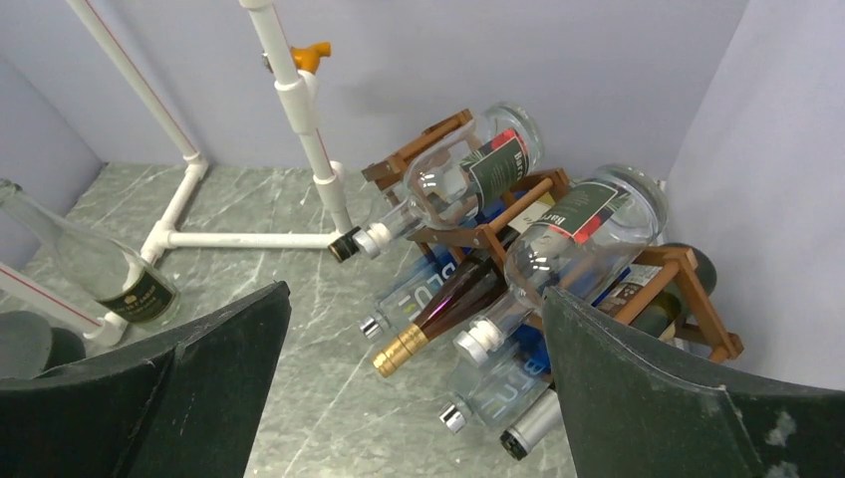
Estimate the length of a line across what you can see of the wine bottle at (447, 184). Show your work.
True span ≈ 23.7 cm
Opposite edges: (363, 250), (531, 119)
Span in the image = √((531 - 363)² + (250 - 119)²) = 213 px
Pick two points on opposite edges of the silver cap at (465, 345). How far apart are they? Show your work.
True span ≈ 3.3 cm
Opposite edges: (456, 336), (484, 363)
Span in the image = √((484 - 456)² + (363 - 336)²) = 39 px
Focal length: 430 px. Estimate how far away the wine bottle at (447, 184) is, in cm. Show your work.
Depth = focal length · true span / span in the image = 430 · 23.7 / 213 = 47.8 cm
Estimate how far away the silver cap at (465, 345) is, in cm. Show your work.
Depth = focal length · true span / span in the image = 430 · 3.3 / 39 = 36.4 cm
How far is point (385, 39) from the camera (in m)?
0.643
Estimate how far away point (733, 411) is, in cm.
5.3
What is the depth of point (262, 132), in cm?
83.0
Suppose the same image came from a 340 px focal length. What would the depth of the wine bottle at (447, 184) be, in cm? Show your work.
Depth = focal length · true span / span in the image = 340 · 23.7 / 213 = 37.8 cm
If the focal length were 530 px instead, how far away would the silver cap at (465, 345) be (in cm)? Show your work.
Depth = focal length · true span / span in the image = 530 · 3.3 / 39 = 44.8 cm
